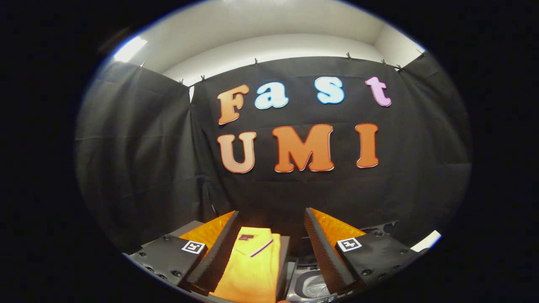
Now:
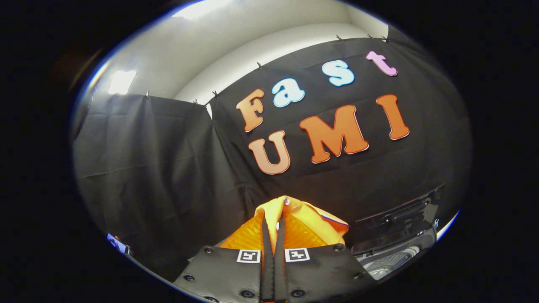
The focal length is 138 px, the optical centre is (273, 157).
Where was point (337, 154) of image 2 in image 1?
[301, 168]
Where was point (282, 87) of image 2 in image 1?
[268, 89]
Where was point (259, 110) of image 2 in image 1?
[238, 106]
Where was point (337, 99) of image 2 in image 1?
[317, 115]
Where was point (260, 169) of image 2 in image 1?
[222, 164]
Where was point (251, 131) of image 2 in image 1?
[224, 124]
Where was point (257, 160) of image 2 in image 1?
[223, 155]
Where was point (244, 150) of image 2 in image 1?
[213, 141]
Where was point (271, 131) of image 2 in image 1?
[243, 130]
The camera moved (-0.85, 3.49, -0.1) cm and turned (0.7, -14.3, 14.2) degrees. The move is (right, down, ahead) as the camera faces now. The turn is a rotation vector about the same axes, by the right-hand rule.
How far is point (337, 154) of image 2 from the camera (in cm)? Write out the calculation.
In image 1: (301, 168)
Lens distortion: too large to triangulate
Depth ≈ 76.9 cm
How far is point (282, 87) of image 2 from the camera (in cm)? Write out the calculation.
In image 1: (268, 89)
Lens distortion: too large to triangulate
Depth ≈ 89.8 cm
